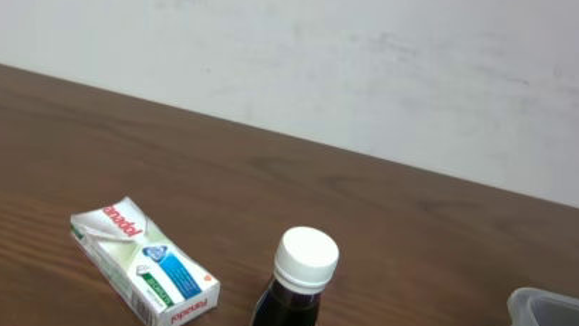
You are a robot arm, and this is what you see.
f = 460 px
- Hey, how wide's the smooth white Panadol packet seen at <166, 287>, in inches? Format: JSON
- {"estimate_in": 1.9}
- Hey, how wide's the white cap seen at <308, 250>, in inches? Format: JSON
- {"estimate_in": 1.1}
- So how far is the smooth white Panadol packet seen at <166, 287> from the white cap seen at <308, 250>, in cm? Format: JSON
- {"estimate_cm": 11.2}
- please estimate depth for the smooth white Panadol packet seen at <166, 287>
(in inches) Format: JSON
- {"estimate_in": 11.6}
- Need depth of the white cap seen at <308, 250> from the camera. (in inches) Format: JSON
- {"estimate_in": 8.8}
